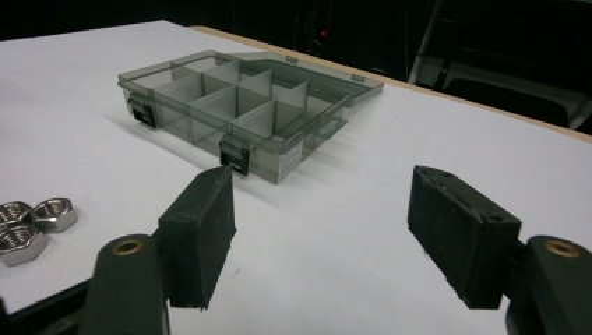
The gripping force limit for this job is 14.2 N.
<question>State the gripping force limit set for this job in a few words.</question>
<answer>14.2 N</answer>
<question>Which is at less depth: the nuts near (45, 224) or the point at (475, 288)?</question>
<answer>The point at (475, 288)</answer>
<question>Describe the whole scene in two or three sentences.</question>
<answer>An open, translucent grey plastic box with empty compartments sits on a white table. A few shiny metal hex nuts lie at the left edge, and two black gripper fingers reach in from the bottom of the view. The background beyond the table is dark.</answer>
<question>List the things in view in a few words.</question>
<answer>Compartment box, metal nuts, gripper fingers, table</answer>
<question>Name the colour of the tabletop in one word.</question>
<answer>White</answer>
